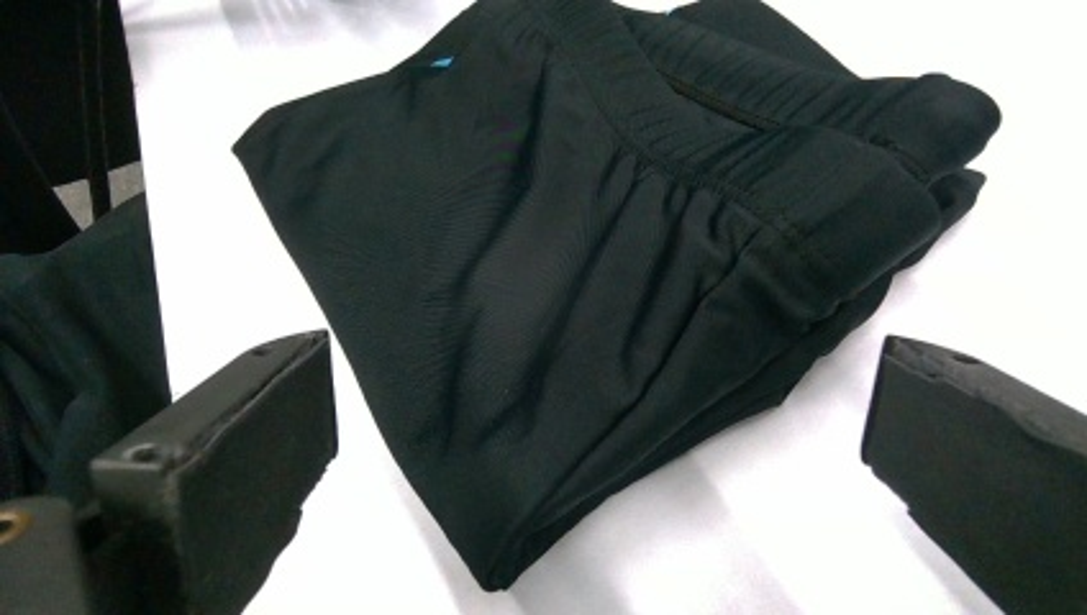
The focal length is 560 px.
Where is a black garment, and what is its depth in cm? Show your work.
Pixel: (590, 252)
Opposite edges: (353, 366), (883, 90)
Size in pixels = √((883 - 353)² + (366 - 90)²) = 598 px
Actual size ≈ 15.9 cm
Depth = focal length × actual size / size in pixels = 560 × 15.9 / 598 = 14.9 cm
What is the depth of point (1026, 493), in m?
0.061
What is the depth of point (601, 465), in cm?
11.3
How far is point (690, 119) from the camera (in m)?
0.179
